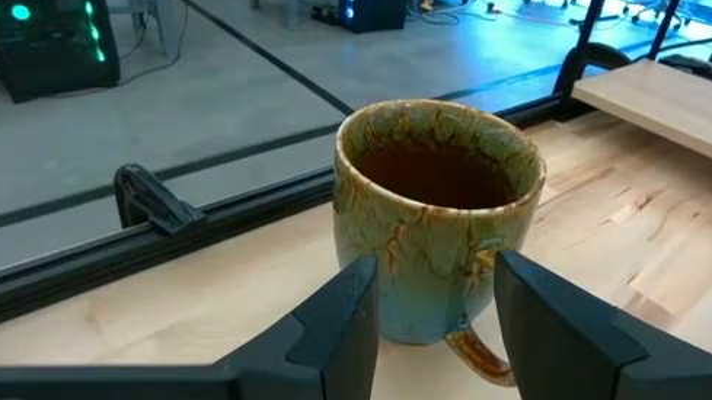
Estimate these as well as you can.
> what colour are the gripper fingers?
Black / dark grey
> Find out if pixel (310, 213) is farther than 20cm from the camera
yes
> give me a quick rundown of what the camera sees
A glazed ceramic mug with dark liquid in it sits on a light wood surface, with the two gripper fingers in front of it. Behind it there's a dark frame along the edge of the surface and a grey floor beyond. Some computer-like boxes with glowing lights and loose cables are in the background.
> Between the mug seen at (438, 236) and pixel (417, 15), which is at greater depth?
pixel (417, 15)
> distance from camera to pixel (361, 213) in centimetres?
around 20.0cm
